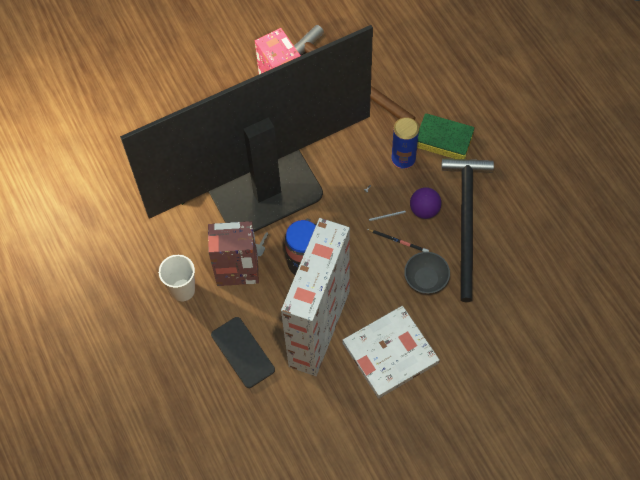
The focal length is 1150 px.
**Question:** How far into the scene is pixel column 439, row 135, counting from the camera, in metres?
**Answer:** About 2.50m

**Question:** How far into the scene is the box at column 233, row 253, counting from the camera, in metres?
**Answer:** About 2.25m

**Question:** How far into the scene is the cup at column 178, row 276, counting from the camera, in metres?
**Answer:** About 2.38m

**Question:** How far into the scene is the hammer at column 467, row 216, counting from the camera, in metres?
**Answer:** About 2.42m

